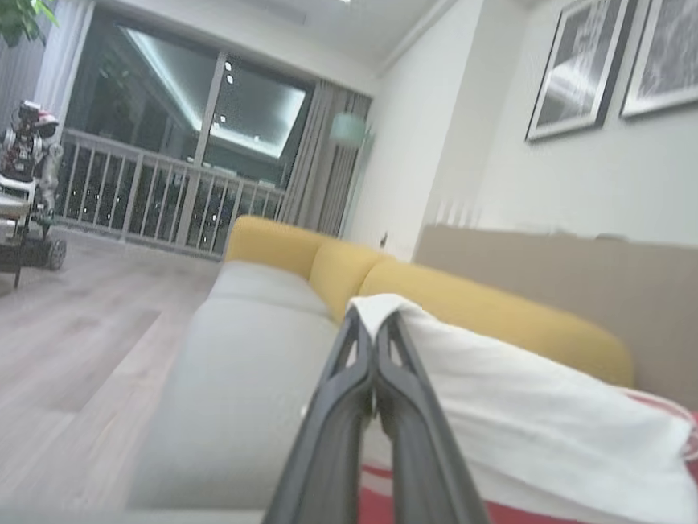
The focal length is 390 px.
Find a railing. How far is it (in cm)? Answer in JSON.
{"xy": [136, 195], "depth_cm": 362.4}
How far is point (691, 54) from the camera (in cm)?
112.1
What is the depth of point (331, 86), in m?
3.771
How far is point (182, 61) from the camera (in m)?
3.594
